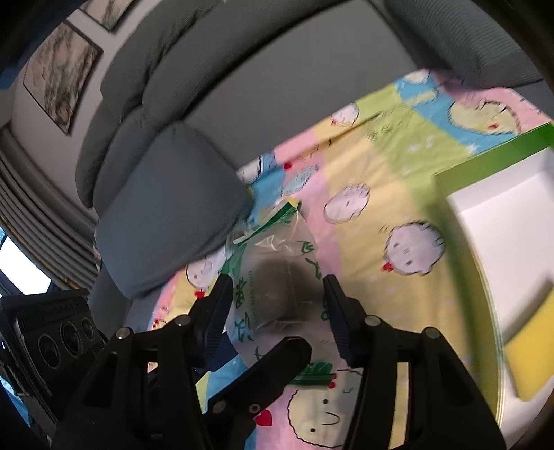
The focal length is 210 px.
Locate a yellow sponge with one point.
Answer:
[530,360]

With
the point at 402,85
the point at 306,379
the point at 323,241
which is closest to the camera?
the point at 306,379

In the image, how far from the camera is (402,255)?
0.650 ft

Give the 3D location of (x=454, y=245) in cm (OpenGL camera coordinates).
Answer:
(17.4, -1.9, -15.7)

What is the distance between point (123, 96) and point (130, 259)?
1.799 feet

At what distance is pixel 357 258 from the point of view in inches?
9.38

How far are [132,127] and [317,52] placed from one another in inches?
23.39

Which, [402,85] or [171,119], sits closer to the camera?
[402,85]

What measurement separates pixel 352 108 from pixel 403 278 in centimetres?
40.7

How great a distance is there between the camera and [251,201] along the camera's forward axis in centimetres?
54.0

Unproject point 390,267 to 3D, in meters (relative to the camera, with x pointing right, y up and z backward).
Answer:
(0.118, -0.045, -0.201)

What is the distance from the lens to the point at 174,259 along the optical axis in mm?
495

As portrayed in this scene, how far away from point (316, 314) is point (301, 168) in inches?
17.91

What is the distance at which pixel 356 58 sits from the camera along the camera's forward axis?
36.4 centimetres

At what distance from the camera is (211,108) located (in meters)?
0.50

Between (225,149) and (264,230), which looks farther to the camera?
(225,149)

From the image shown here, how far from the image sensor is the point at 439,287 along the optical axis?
150mm

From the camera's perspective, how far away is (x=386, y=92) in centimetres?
37.5
